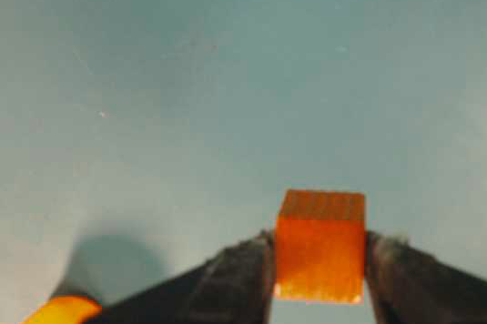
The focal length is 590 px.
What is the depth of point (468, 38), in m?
0.262
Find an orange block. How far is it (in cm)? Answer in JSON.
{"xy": [320, 232], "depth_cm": 13.5}
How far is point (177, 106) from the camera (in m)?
0.283
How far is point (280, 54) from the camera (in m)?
0.271
